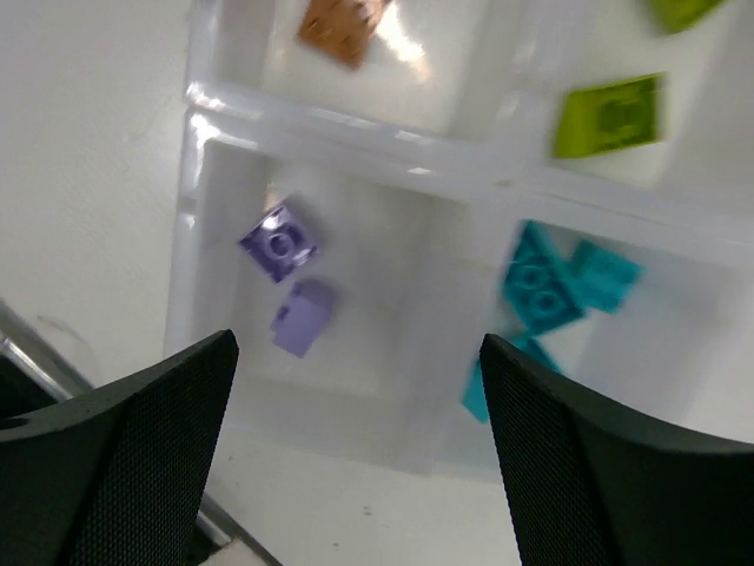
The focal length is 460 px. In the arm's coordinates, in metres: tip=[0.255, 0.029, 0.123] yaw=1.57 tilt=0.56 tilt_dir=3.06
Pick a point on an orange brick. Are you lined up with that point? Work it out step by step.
Orange brick: at (341, 24)
Where the gripper would land: (357, 250)
Error right in the image ≈ -0.007 m
Error up in the image ≈ 0.113 m
Image right, in the arm's axes = (cos(yaw), sin(yaw)) = (cos(1.57), sin(1.57)) = (0.001, 1.000)
Image up, in the arm's axes = (-sin(yaw), cos(yaw)) = (-1.000, 0.001)
Move = error right × image right + error up × image up = -0.007 × (0.001, 1.000) + 0.113 × (-1.000, 0.001) = (-0.113, -0.007) m
Goal = tip + move = (0.255, 0.029) + (-0.113, -0.007) = (0.142, 0.022) m
Length of the move = √((-0.113)² + (-0.007)²) = 0.113 m
Lined up (within 0.02 m)? 0.113 ≥ 0.02, so no
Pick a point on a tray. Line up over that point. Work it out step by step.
Tray: at (389, 157)
Where the gripper would land: (357, 250)
Error right in the image ≈ 0.013 m
Error up in the image ≈ 0.055 m
Image right, in the arm's axes = (cos(yaw), sin(yaw)) = (cos(1.57), sin(1.57)) = (0.001, 1.000)
Image up, in the arm's axes = (-sin(yaw), cos(yaw)) = (-1.000, 0.001)
Move = error right × image right + error up × image up = 0.013 × (0.001, 1.000) + 0.055 × (-1.000, 0.001) = (-0.055, 0.013) m
Goal = tip + move = (0.255, 0.029) + (-0.055, 0.013) = (0.200, 0.042) m
Length of the move = √((-0.055)² + 0.013²) = 0.057 m
Lined up before moving (within 0.02 m)? 0.057 ≥ 0.02, so no
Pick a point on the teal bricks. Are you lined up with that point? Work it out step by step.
Teal bricks: at (546, 290)
Where the gripper would land: (357, 250)
Error right in the image ≈ 0.098 m
Error up in the image ≈ -0.014 m
Image right, in the arm's axes = (cos(yaw), sin(yaw)) = (cos(1.57), sin(1.57)) = (0.001, 1.000)
Image up, in the arm's axes = (-sin(yaw), cos(yaw)) = (-1.000, 0.001)
Move = error right × image right + error up × image up = 0.098 × (0.001, 1.000) + (-0.014) × (-1.000, 0.001) = (0.014, 0.098) m
Goal = tip + move = (0.255, 0.029) + (0.014, 0.098) = (0.269, 0.127) m
Length of the move = √(0.014² + 0.098²) = 0.099 m
Lined up (within 0.02 m)? 0.099 ≥ 0.02, so no
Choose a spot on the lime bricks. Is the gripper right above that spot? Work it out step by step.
Lime bricks: at (609, 114)
Where the gripper would land: (357, 250)
Error right in the image ≈ 0.124 m
Error up in the image ≈ 0.073 m
Image right, in the arm's axes = (cos(yaw), sin(yaw)) = (cos(1.57), sin(1.57)) = (0.001, 1.000)
Image up, in the arm's axes = (-sin(yaw), cos(yaw)) = (-1.000, 0.001)
Move = error right × image right + error up × image up = 0.124 × (0.001, 1.000) + 0.073 × (-1.000, 0.001) = (-0.073, 0.124) m
Goal = tip + move = (0.255, 0.029) + (-0.073, 0.124) = (0.182, 0.153) m
Length of the move = √((-0.073)² + 0.124²) = 0.144 m
Lined up (within 0.02 m)? 0.144 ≥ 0.02, so no
